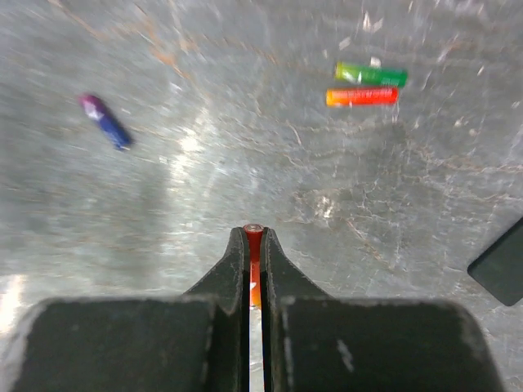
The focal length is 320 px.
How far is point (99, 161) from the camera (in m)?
0.23
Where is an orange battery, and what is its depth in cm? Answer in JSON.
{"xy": [361, 97], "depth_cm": 19.5}
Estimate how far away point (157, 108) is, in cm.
21.6
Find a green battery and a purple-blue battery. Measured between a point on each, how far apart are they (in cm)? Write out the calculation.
Green battery: pixel (371, 76), depth ≈ 19.2 cm
Purple-blue battery: pixel (107, 121), depth ≈ 21.3 cm
Offset in the image plane ≈ 17.1 cm
Depth offset = 21.3 - 19.2 = 2.1 cm
Distance = √(offset in the image plane² + depth offset²) = √(17.1² + 2.1²) = 17.2 cm
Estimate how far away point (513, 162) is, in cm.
20.1
